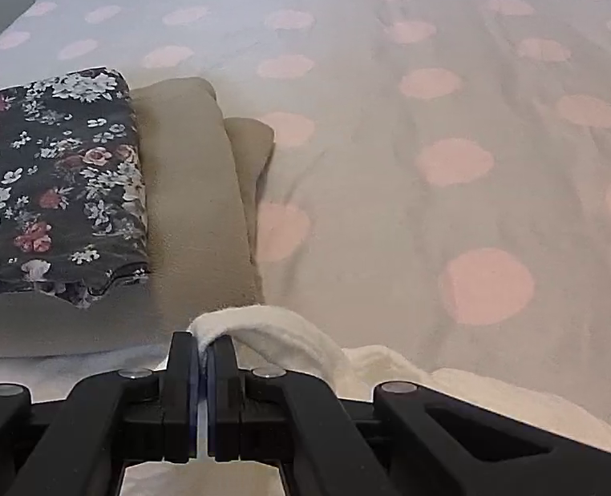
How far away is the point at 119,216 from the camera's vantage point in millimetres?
369

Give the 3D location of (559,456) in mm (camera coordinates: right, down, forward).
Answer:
(35, 28, 73)

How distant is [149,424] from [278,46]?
707 mm

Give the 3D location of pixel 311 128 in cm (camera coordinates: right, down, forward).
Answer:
(0.7, -11.8, 58.7)

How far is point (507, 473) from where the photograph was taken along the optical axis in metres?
0.071

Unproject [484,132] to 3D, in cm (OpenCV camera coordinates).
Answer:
(17.6, -10.8, 55.6)

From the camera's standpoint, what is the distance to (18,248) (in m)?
0.340

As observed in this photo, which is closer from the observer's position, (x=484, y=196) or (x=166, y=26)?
(x=484, y=196)

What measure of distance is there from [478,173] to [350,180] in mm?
114

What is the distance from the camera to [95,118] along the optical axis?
1.494 feet

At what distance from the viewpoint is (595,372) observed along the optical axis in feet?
1.155

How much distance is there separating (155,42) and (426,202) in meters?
0.518

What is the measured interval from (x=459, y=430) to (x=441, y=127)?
0.509m

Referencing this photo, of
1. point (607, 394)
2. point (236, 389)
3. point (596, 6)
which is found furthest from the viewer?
point (596, 6)

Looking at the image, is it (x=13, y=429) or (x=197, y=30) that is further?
(x=197, y=30)

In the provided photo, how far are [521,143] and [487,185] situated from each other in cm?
7.8

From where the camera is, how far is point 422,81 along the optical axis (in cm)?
64.0

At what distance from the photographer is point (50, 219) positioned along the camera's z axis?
14.26 inches

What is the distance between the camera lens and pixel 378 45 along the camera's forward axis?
715 mm

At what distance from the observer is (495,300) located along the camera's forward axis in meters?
0.405

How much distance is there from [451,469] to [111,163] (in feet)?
1.246

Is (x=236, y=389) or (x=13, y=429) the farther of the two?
(x=236, y=389)

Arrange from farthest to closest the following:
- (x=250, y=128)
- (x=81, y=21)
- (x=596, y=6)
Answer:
1. (x=81, y=21)
2. (x=596, y=6)
3. (x=250, y=128)
